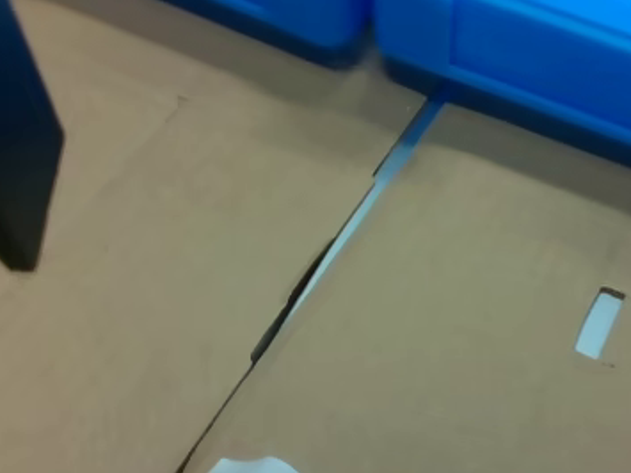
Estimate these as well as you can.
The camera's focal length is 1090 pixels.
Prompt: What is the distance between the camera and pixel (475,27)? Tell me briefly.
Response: The range from the camera to pixel (475,27) is 34.3 centimetres.

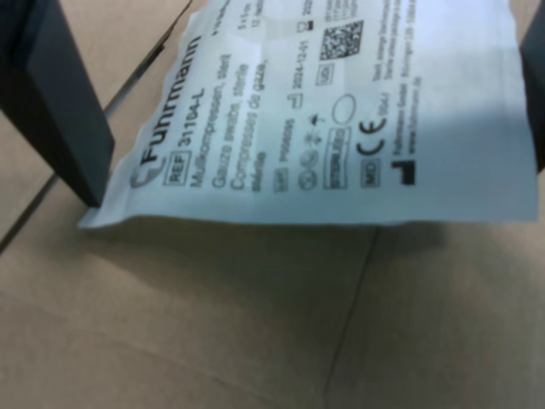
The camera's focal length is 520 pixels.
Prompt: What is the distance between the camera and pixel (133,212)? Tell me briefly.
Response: The range from the camera to pixel (133,212) is 11.0 centimetres.

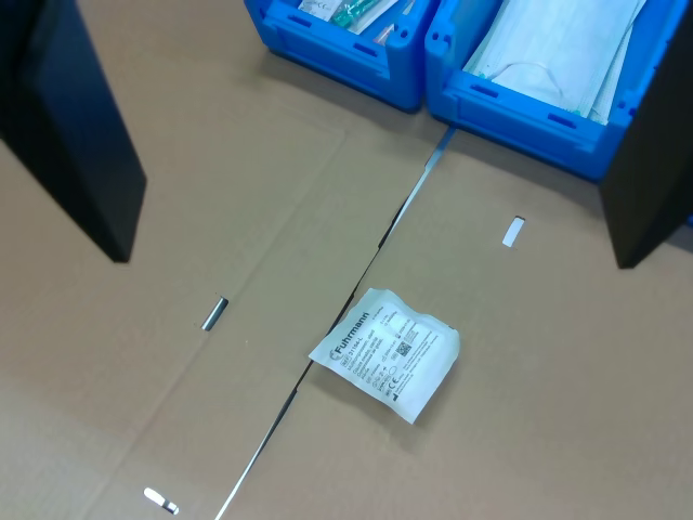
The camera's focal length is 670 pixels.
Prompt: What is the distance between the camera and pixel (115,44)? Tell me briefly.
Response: The range from the camera to pixel (115,44) is 60.8 centimetres.

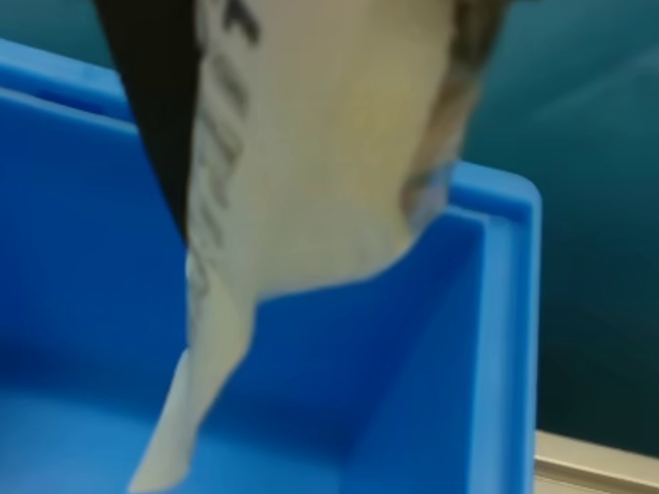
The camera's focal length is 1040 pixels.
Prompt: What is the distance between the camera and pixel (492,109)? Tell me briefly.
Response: The range from the camera to pixel (492,109) is 40.9 centimetres.

